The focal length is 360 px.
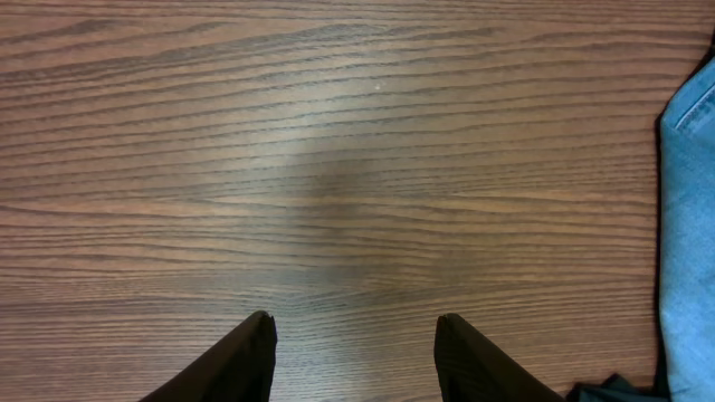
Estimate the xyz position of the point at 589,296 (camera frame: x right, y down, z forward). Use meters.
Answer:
(0.191, 0.079, 0.292)

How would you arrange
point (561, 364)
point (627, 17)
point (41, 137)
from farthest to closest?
1. point (561, 364)
2. point (627, 17)
3. point (41, 137)

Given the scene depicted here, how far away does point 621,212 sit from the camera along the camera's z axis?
284 millimetres

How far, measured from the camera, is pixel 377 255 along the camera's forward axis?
0.272 metres

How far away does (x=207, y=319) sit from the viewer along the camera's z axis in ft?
0.880

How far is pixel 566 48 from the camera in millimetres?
262

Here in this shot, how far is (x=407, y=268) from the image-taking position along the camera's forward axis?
27.6cm

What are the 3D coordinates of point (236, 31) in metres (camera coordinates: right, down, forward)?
(-0.079, -0.113, 0.243)

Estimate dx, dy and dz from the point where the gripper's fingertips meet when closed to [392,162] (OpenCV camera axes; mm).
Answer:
(28, -62, 169)

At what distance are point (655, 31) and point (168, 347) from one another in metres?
0.431

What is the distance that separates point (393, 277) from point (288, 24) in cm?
19.6

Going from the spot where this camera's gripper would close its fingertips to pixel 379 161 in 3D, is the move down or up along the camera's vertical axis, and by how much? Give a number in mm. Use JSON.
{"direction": "up", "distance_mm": 62}

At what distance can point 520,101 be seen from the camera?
0.265 meters

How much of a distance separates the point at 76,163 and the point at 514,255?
0.324m

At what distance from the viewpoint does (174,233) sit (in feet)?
0.845

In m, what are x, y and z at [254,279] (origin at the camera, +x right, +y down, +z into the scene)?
(-0.074, 0.059, 0.267)

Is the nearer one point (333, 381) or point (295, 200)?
point (295, 200)

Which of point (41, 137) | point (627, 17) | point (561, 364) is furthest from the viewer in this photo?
point (561, 364)

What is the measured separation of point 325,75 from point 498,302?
0.217 metres

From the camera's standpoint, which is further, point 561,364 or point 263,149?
point 561,364

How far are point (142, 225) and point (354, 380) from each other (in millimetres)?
197

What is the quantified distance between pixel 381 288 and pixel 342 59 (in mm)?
169

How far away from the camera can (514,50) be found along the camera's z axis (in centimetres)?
25.9

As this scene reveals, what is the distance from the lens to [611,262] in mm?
289

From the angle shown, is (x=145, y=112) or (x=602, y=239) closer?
(x=145, y=112)

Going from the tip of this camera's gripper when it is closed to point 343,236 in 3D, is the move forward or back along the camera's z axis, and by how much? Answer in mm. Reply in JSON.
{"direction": "forward", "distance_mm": 173}

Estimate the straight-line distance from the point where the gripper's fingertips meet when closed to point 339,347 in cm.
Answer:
20.2
